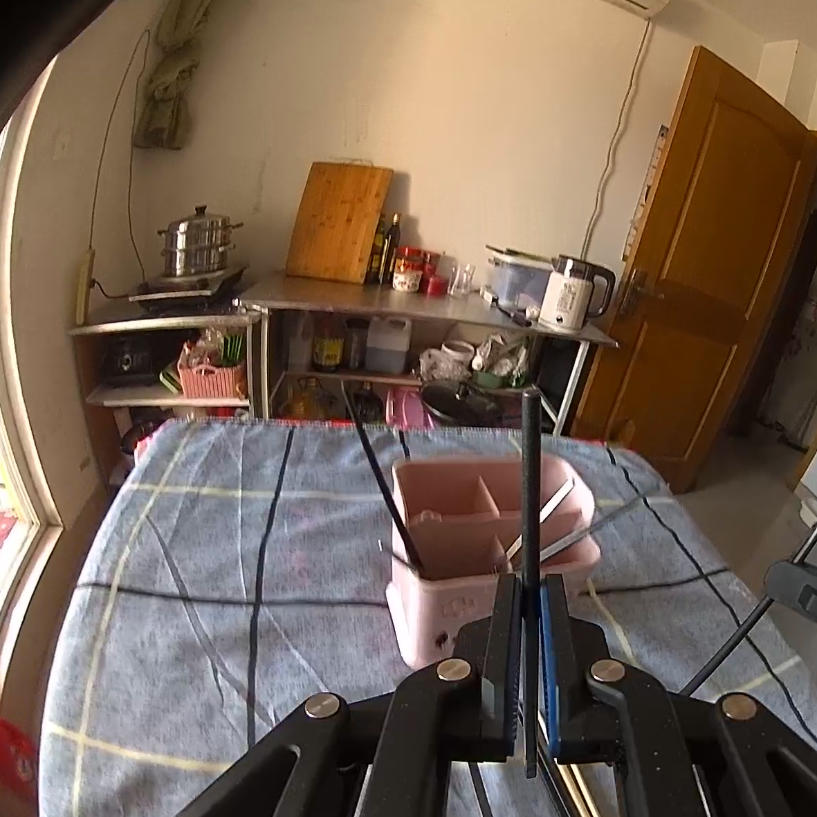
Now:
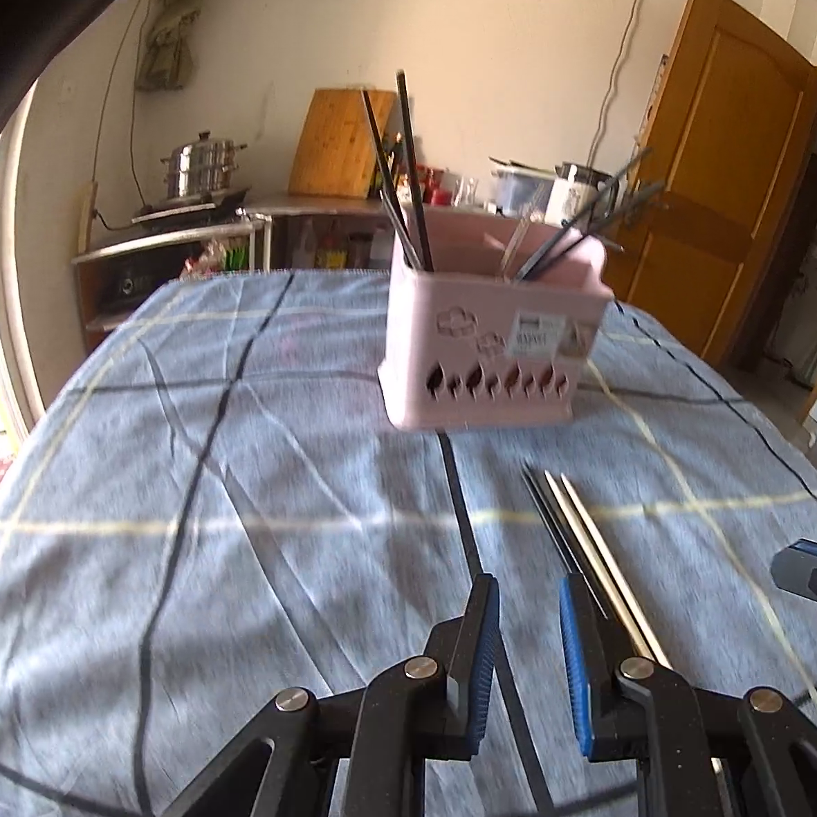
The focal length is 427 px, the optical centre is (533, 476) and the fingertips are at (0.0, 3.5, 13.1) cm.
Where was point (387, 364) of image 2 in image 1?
[395, 595]
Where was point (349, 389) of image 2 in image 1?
[363, 622]
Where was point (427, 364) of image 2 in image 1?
[433, 634]
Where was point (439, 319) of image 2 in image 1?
[442, 609]
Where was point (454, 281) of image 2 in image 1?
[452, 588]
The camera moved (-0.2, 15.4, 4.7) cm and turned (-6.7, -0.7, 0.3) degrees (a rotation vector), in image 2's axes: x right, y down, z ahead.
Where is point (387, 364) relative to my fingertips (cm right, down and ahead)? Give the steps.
Match in image 1: (395, 595)
Lens distortion: too large to triangulate
Estimated depth ≈ 31.0 cm
Right of the camera ≈ -11.3 cm
Down from the camera ≈ -8.7 cm
Offset = (right, down, depth) − fingertips = (-11.3, -8.7, 31.0) − (0.0, 3.5, 13.1) = (-11.3, -12.2, 17.9) cm
Is that point where the fingertips would close? no
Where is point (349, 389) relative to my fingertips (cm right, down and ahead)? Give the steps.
Match in image 1: (363, 622)
Lens distortion: too large to triangulate
Estimated depth ≈ 30.0 cm
Right of the camera ≈ -14.1 cm
Down from the camera ≈ -6.7 cm
Offset = (right, down, depth) − fingertips = (-14.1, -6.7, 30.0) − (0.0, 3.5, 13.1) = (-14.1, -10.2, 16.9) cm
Is that point where the fingertips would close? no
